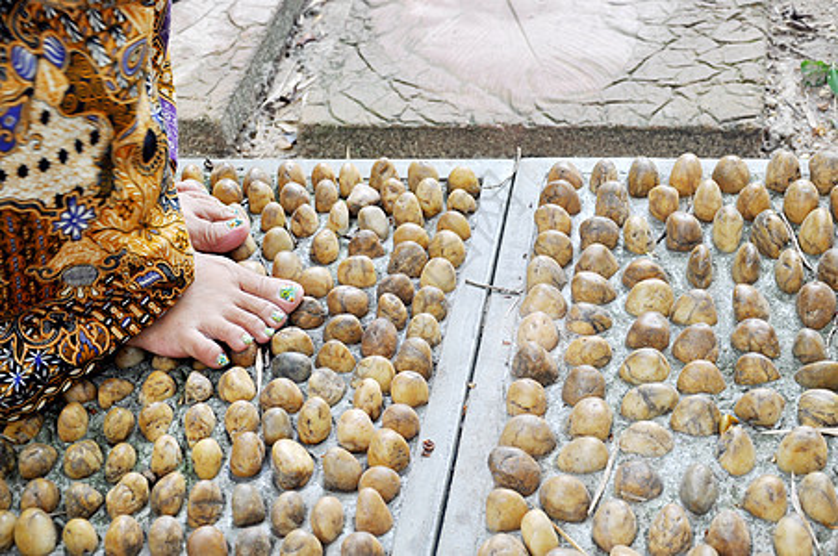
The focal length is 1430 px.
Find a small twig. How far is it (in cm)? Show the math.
Position in the image: (605, 477)
Endpoints: (590, 516), (618, 436)
Size in pixels = sqrt((618 - 590)**2 + (516 - 436)**2) = 85 px
True size ~ 6.5 cm
Depth = focal length * true size / size in pixels = 1430 * 6.5 / 85 = 109.4 cm
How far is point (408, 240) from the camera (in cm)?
131.6
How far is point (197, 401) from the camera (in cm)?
119.3
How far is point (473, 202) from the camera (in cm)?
137.6
